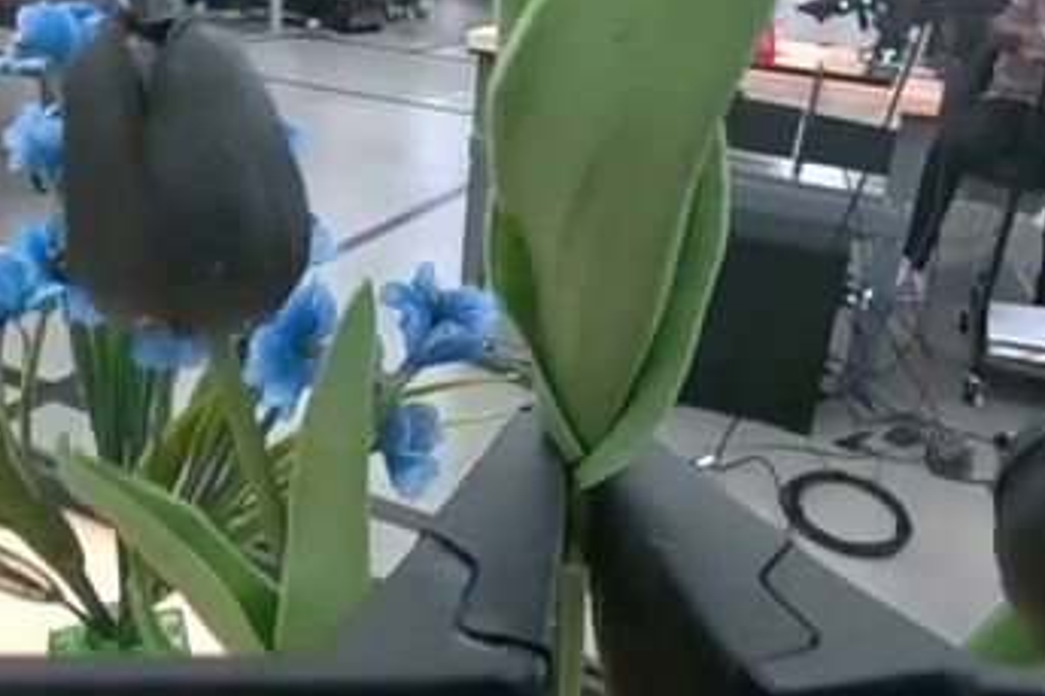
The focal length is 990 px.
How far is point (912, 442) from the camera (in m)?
2.404
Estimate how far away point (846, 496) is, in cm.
217.6
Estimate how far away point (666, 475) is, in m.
0.087
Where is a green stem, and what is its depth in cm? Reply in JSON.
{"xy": [223, 363], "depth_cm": 16.3}
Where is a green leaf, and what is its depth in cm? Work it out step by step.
Location: (195, 560)
Edge pixels: (92, 460), (268, 636)
Size in the image = √((268 - 92)² + (636 - 460)²) = 249 px
Real size ≈ 4.3 cm
Distance from the camera = focal length × real size / size in the image = 990 × 4.3 / 249 = 17.1 cm
